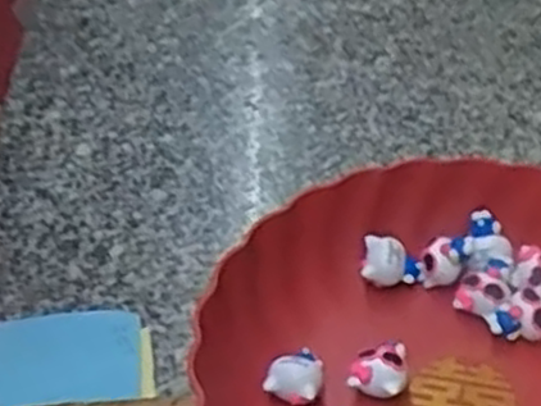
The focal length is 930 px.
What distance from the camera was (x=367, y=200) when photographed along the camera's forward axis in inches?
19.07

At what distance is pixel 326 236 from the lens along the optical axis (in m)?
0.47

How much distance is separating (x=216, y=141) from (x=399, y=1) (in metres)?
0.18

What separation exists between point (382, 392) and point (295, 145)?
0.18 meters

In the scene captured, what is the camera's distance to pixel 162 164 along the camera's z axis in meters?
0.55

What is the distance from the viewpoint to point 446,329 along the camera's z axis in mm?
462

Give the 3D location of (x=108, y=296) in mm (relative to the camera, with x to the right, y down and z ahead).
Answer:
(-84, 49, 485)

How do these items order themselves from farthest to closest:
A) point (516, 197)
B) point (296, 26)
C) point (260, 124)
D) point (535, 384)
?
point (296, 26) > point (260, 124) > point (516, 197) > point (535, 384)

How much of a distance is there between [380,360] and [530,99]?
241mm

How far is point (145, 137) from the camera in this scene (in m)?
0.56

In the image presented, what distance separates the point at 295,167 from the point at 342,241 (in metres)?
0.08

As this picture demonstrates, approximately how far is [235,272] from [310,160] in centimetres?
13.0

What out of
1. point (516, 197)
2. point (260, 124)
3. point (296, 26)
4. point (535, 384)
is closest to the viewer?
point (535, 384)

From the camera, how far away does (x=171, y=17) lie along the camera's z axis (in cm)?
62.9

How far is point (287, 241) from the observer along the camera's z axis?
0.46 m

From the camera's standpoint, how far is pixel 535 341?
0.45m

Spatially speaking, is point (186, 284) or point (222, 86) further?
point (222, 86)

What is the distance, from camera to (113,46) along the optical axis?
60.9 cm

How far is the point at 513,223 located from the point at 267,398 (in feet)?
0.54

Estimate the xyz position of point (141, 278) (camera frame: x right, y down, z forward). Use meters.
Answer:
(-0.068, 0.040, 0.493)

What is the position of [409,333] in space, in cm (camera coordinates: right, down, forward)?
(7.0, 6.6, 46.5)

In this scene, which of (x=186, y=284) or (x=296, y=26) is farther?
(x=296, y=26)

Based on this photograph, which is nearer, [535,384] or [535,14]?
[535,384]
